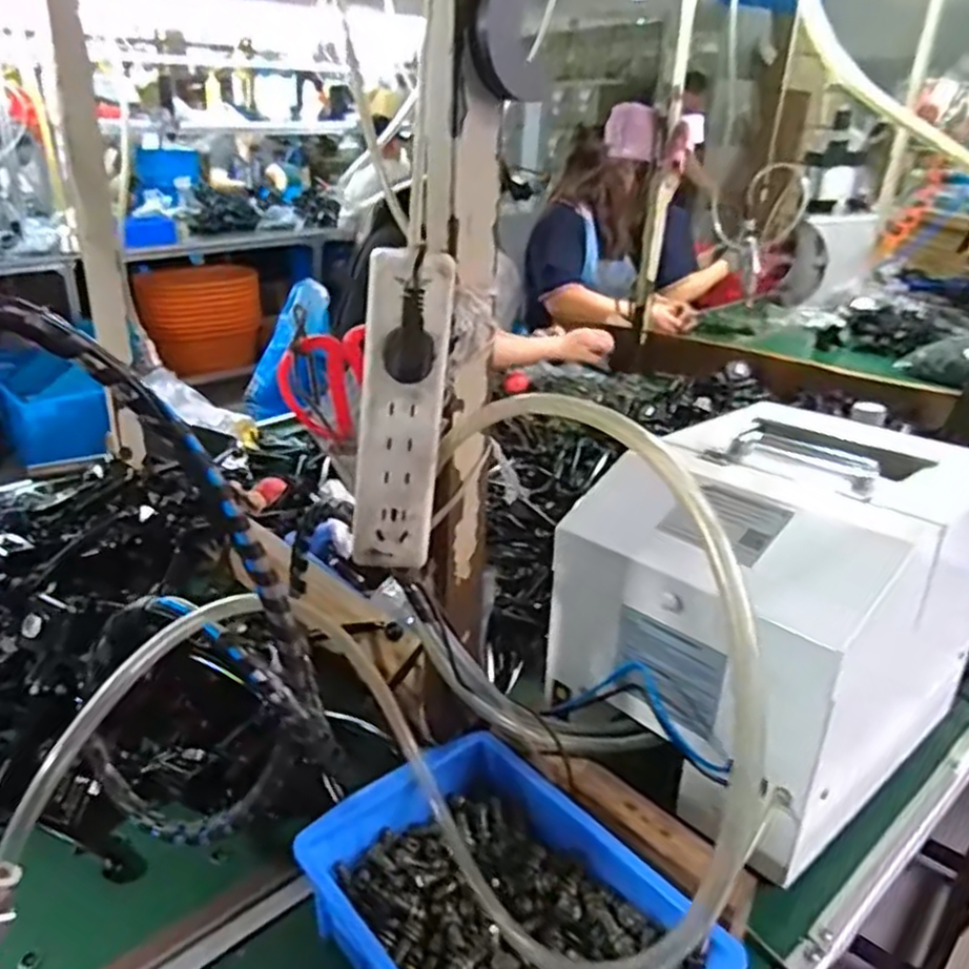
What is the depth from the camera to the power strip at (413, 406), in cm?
45.9
